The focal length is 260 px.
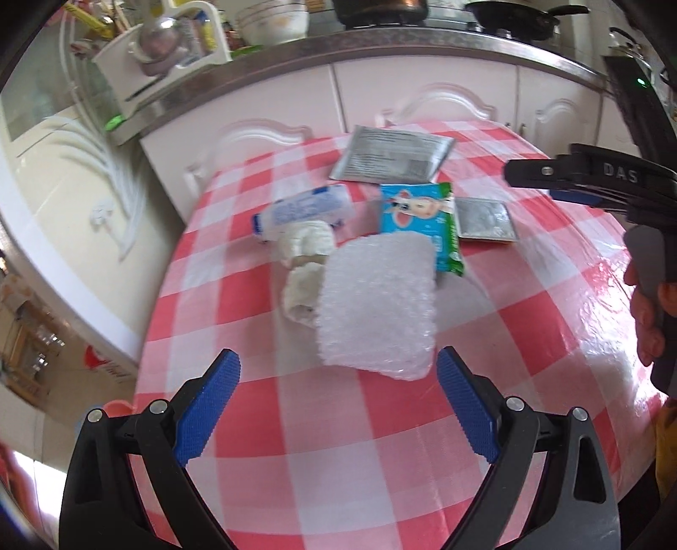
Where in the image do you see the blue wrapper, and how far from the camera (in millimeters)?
[417, 220], 215 millimeters

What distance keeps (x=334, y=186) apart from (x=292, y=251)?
7.8 centimetres

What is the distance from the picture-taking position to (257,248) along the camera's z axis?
260mm

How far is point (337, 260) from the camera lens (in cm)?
15.0

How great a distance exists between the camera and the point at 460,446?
117mm

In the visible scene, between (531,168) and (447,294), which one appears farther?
(447,294)

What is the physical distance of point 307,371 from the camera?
0.168 meters

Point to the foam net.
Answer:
(377, 309)

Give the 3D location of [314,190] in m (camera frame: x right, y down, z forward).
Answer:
(-0.024, -0.082, 0.231)

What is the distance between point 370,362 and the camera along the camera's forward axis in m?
0.127

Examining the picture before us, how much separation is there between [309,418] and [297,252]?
0.398ft

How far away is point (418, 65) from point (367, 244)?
1.436ft

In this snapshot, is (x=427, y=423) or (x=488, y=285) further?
(x=488, y=285)

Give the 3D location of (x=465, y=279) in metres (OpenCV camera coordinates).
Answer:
(0.099, 0.000, 0.189)

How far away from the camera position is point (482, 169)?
28.7cm

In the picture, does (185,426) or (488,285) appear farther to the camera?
(488,285)

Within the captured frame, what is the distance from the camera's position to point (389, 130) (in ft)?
0.969

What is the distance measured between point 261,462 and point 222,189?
1.285 ft

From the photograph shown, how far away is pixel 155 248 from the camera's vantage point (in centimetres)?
51.4
